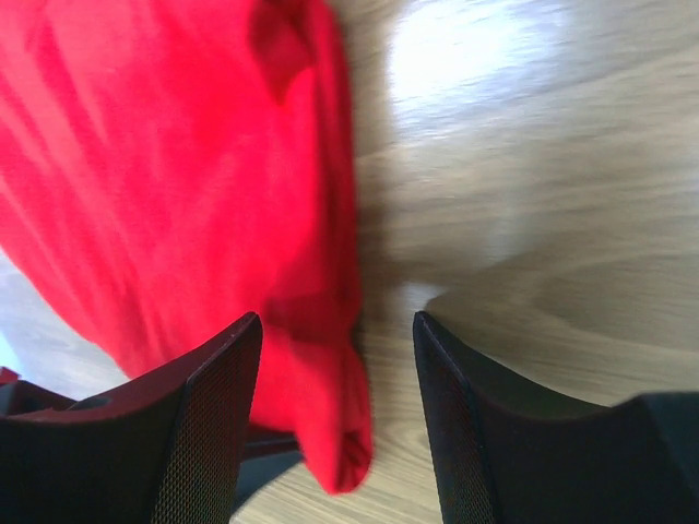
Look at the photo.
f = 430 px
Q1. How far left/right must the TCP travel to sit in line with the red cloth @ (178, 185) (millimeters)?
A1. Left 63 mm.

